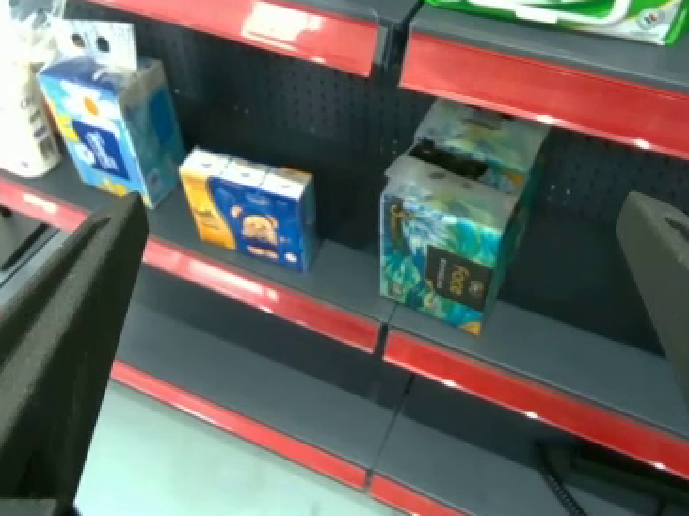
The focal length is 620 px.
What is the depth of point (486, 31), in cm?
44.0
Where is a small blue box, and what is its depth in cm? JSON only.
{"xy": [108, 102], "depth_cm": 74.4}
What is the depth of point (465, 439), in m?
1.00
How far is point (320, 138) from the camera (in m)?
0.95
